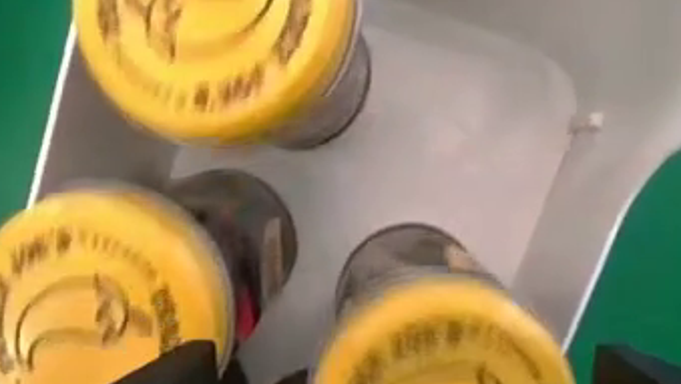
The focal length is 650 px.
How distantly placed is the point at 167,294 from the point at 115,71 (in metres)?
0.04

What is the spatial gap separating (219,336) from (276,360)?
0.397 ft

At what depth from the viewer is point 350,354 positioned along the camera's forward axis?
0.10m

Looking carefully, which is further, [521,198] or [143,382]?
[521,198]

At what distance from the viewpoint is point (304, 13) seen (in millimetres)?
106

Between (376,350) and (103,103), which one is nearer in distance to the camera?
(376,350)

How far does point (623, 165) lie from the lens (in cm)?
17.3

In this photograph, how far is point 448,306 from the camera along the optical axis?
4.00 inches

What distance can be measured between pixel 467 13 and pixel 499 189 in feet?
0.19

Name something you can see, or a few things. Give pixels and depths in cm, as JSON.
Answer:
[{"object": "white tray", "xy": [621, 69], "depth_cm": 18.1}]

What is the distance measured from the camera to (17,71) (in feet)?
0.74

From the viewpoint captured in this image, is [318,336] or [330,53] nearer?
[330,53]

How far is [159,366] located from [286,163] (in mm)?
141

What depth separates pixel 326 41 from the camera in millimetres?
106

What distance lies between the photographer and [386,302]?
10.5cm

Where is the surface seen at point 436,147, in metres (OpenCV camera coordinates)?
(0.032, -0.014, 0.220)

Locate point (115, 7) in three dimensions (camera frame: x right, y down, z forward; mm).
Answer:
(-38, -31, 111)

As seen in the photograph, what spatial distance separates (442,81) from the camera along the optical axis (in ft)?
0.71
